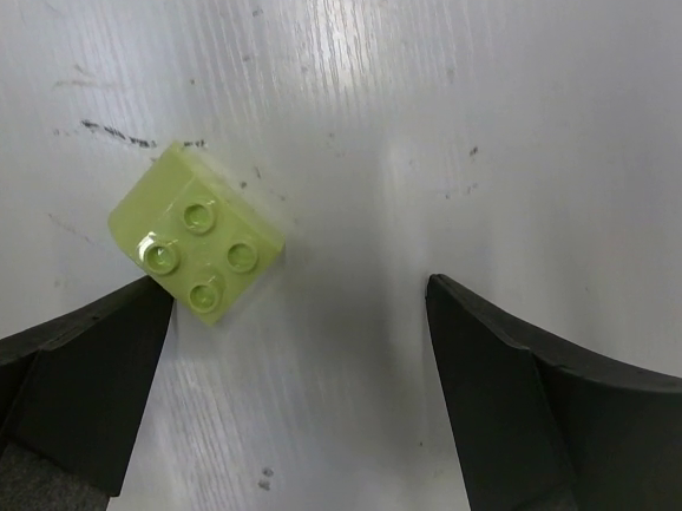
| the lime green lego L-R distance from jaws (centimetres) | 3.0 left |
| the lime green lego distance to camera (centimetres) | 12.6 |
